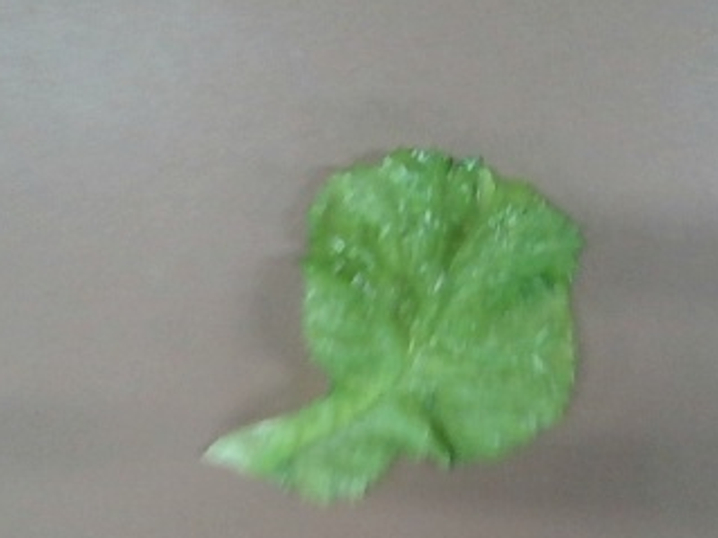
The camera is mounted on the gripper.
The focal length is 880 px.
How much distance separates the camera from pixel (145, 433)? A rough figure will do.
It's about 36 cm away.

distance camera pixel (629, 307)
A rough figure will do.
Looks like 36 cm.

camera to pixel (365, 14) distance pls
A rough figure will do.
Its depth is about 34 cm.

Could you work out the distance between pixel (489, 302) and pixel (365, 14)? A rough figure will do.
~12 cm

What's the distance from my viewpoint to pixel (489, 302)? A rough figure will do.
Approximately 34 cm.

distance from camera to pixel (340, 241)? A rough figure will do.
Maybe 34 cm.

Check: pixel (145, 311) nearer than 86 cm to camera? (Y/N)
Y

